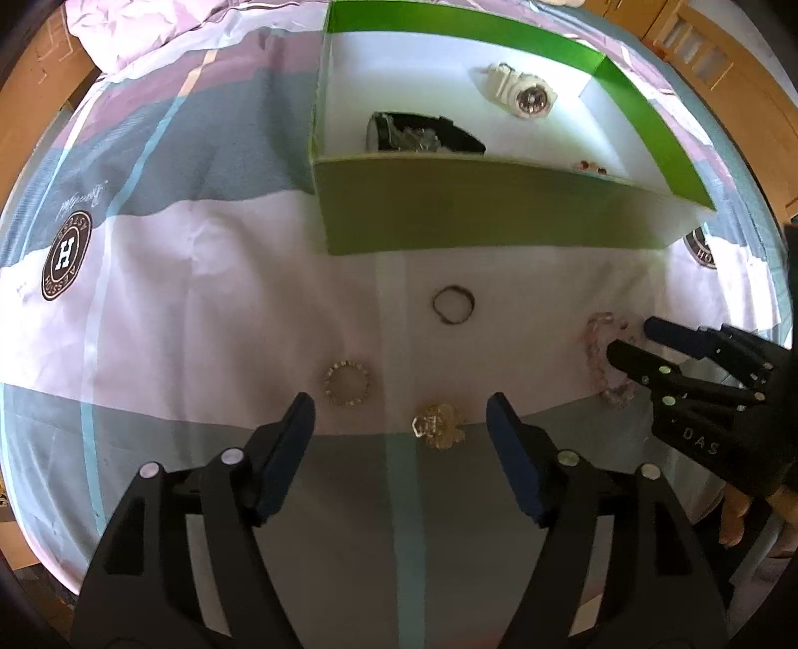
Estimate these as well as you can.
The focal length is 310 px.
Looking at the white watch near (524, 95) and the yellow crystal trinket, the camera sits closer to the yellow crystal trinket.
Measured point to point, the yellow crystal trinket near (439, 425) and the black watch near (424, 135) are 172 mm apart.
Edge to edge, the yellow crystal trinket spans 22 mm.
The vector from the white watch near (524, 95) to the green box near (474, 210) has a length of 159 mm.
